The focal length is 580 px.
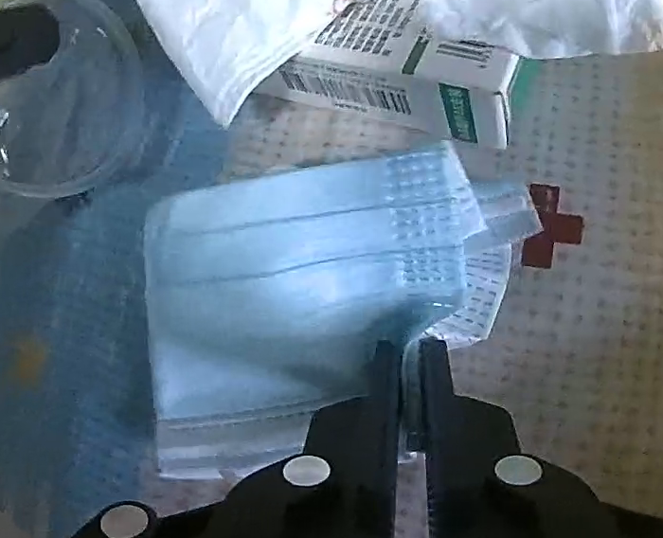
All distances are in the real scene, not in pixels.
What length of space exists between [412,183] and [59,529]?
0.14 m

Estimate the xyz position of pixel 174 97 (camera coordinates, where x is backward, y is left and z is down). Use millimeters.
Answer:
(-175, 51, -53)

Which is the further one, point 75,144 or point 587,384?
point 75,144

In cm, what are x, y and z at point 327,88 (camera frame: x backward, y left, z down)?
(-14.4, 0.2, -4.6)

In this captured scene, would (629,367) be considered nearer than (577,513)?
No

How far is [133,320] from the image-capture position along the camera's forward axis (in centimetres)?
15.5

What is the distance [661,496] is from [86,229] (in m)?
0.17

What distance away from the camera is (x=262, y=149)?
15.6 centimetres

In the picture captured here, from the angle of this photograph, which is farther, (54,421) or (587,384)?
(54,421)

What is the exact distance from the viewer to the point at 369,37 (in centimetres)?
12.7

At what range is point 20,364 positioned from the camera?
0.17m

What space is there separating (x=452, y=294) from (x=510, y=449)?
4.3 cm

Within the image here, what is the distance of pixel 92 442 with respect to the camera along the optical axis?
14.9 cm

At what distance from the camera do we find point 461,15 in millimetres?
118

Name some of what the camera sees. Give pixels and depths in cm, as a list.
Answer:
- cup [50,132]: 19.1 cm
- light blue face mask [296,274]: 12.5 cm

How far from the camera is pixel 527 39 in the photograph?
0.11 metres

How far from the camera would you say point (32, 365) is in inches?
6.57

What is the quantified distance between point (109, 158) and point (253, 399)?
0.315 ft
